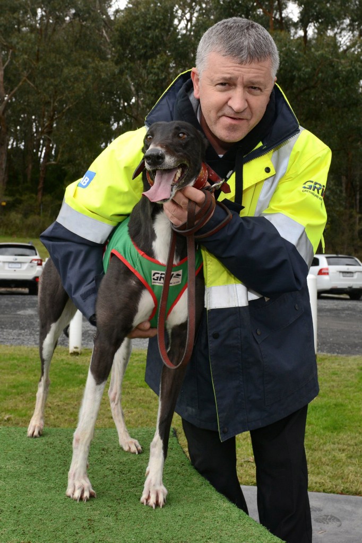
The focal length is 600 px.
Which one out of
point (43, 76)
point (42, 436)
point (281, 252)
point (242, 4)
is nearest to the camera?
point (281, 252)

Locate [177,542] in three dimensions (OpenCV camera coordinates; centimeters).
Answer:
(-1, 111, 247)

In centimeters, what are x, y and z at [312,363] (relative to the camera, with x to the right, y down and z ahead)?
(64, 44, 290)

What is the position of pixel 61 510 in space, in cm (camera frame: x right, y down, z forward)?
(-54, 109, 273)

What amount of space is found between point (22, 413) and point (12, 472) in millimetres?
2917

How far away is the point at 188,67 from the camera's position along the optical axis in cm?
2781

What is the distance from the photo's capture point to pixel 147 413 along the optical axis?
6.21 m

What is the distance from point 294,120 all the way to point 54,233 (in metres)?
1.27

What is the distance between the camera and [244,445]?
5367 millimetres

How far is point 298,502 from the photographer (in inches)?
110

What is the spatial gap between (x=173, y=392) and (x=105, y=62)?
32.1 m

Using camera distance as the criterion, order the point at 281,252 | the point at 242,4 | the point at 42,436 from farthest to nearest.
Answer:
1. the point at 242,4
2. the point at 42,436
3. the point at 281,252

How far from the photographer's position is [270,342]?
2752 mm

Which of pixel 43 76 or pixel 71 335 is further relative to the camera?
pixel 43 76

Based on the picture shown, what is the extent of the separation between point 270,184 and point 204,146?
0.35m

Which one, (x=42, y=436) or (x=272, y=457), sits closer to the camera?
(x=272, y=457)

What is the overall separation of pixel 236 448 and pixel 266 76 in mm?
3575

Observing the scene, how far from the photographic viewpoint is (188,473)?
3252 millimetres

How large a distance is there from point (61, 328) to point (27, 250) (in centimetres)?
1591

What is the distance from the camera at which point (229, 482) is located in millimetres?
3074

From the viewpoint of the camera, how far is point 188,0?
29.9m

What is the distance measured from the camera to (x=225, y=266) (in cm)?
264
